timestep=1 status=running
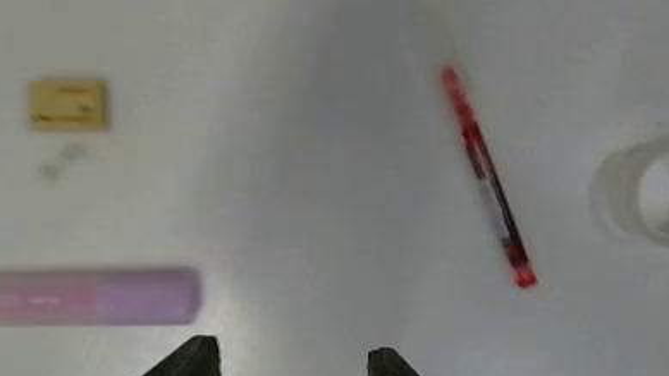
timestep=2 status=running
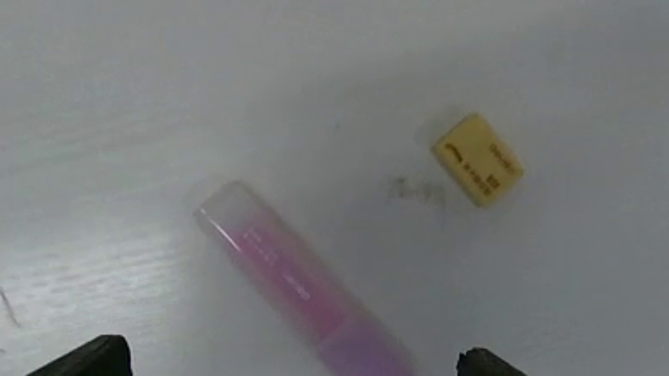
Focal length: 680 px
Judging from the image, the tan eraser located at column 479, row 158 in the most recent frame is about 0.04 m long.
